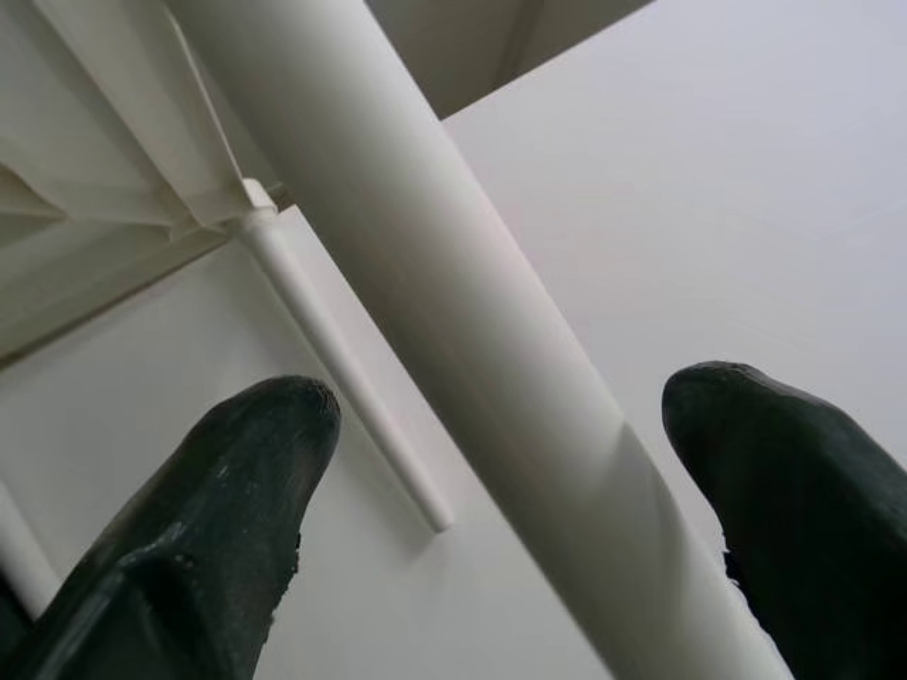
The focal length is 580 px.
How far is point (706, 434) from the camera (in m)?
0.083
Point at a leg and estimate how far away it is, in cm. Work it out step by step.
Location: (455, 325)
Endpoints: (416, 382), (547, 295)
Size in pixels = sqrt((547 - 416)^2 + (382 - 295)^2) = 157 px
Real size ≈ 2.4 cm
Distance from the camera = focal length * real size / size in pixels = 580 * 2.4 / 157 = 8.9 cm
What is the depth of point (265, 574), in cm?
7.1
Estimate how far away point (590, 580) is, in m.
0.084
